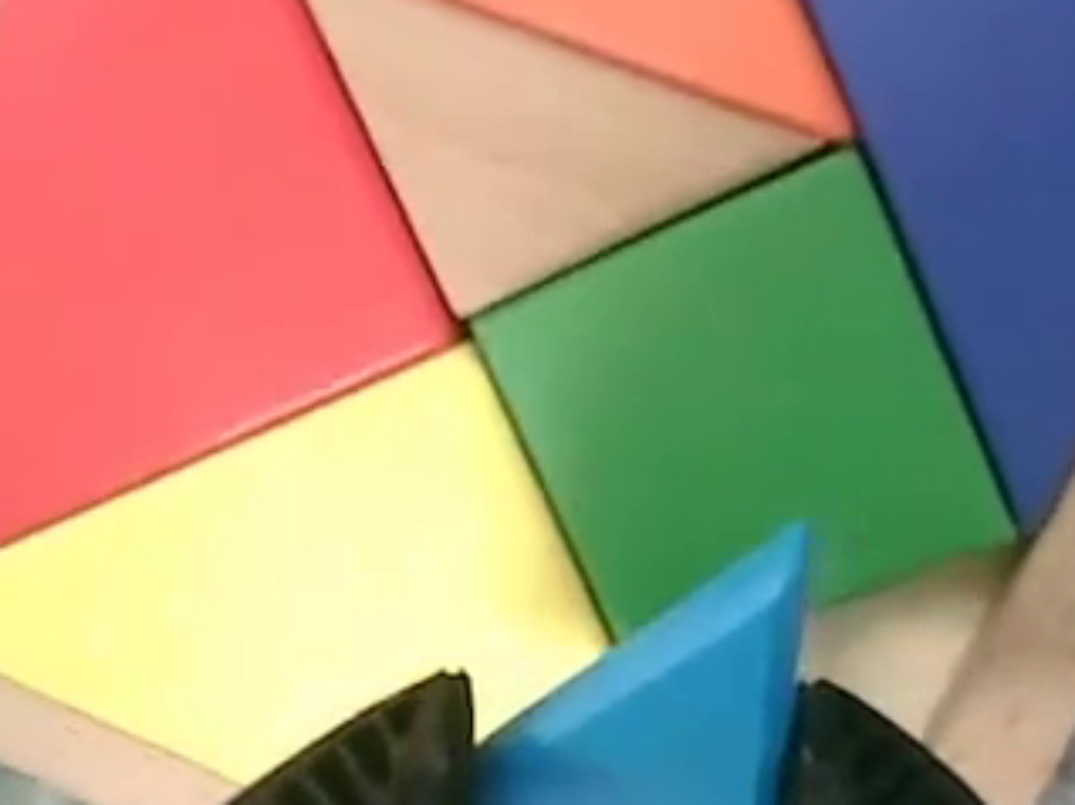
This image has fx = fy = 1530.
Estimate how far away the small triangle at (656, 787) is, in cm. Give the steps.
True span ≈ 2.4 cm
Edge pixels: (480, 765), (778, 803)
Span in pixels = √((778 - 480)² + (803 - 765)²) = 300 px
Depth = focal length · true span / span in pixels = 1530 · 2.4 / 300 = 12.2 cm
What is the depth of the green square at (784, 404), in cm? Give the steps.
True span ≈ 3.8 cm
Edge pixels: (551, 504), (937, 340)
Span in pixels = √((937 - 551)² + (504 - 340)²) = 419 px
Depth = focal length · true span / span in pixels = 1530 · 3.8 / 419 = 13.9 cm
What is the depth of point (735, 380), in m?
0.14
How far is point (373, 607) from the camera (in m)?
0.15
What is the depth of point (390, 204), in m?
0.14
